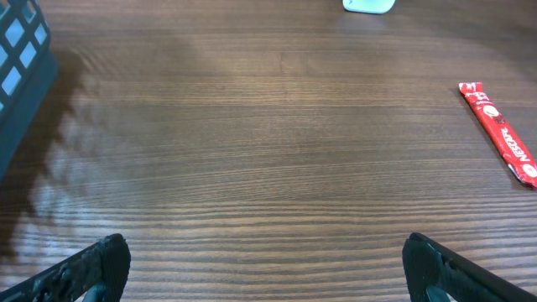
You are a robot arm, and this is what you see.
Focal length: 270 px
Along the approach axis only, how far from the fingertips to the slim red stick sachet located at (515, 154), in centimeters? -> 19.9
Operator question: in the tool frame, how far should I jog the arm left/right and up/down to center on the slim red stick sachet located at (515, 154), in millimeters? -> right 275, down 63
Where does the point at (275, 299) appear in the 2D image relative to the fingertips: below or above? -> below
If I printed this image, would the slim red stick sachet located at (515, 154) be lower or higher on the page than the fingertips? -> higher
